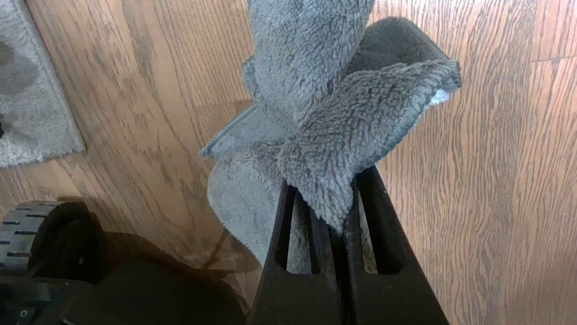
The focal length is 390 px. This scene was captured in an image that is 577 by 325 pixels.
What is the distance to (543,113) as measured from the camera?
0.446 meters

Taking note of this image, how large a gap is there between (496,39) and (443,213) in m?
0.226

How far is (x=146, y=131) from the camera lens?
47.1cm

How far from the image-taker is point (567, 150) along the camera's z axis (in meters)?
0.466

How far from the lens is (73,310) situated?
331 mm

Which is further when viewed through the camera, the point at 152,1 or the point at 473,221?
the point at 473,221

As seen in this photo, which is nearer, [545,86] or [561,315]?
[545,86]

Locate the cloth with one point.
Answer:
[325,88]

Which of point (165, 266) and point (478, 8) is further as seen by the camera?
point (165, 266)

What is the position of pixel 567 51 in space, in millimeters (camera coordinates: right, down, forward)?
(309, -123, 415)

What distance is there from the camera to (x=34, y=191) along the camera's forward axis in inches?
20.34

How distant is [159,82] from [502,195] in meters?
0.454

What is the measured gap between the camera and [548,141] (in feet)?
1.513

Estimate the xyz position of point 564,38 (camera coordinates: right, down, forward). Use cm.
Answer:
(30.1, -13.5, 40.9)

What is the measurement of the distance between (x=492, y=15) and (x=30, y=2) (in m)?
0.492

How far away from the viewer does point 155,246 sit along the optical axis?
1.800 ft

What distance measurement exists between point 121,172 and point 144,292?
156mm

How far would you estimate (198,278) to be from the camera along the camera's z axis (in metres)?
0.569
